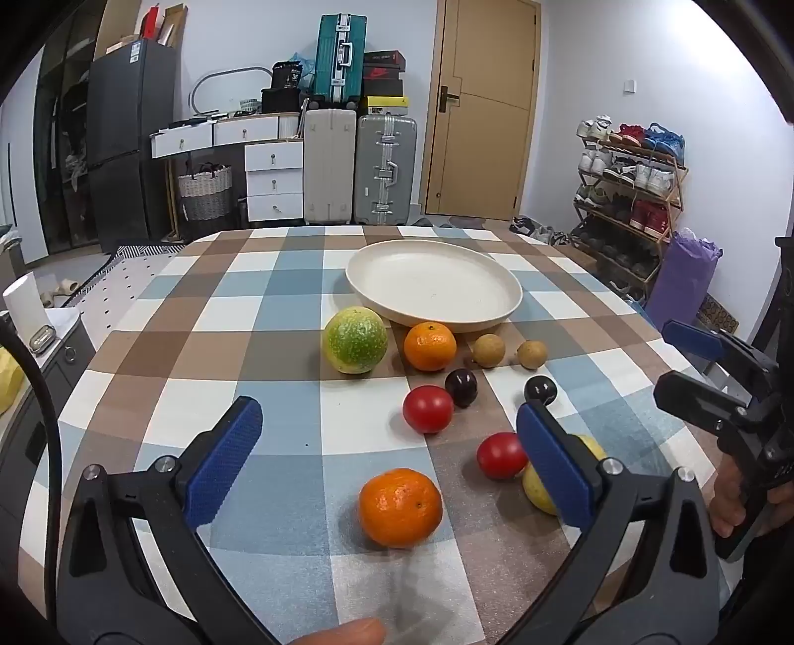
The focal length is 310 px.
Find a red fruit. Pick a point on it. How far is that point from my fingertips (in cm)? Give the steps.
Where the fingertips would meet: at (387, 391), depth ≈ 13.1 cm
Red fruit: at (428, 406), depth ≈ 20.3 cm
Ahead = object depth - fingertip depth = 20.3 - 13.1 = 7.2 cm
Right of the fingertips ≈ 2.8 cm
Down from the fingertips ≈ 3.1 cm
Distance = √(ahead² + right² + down²) = √(7.2² + 2.8² + 3.1²) = 8.3 cm
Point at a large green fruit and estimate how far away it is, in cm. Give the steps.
Position in the image: (354, 337)
Opposite edges: (331, 363), (379, 316)
Span in pixels = √((379 - 331)² + (363 - 316)²) = 67 px
Actual span ≈ 5.4 cm
Depth = focal length × actual span / span in pixels = 310 × 5.4 / 67 = 25.0 cm
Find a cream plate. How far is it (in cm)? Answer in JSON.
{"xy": [412, 281], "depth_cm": 41.2}
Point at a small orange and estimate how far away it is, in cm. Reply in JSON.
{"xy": [401, 511], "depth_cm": 12.9}
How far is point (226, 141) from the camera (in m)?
1.581
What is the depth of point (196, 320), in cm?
30.4
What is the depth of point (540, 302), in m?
0.406
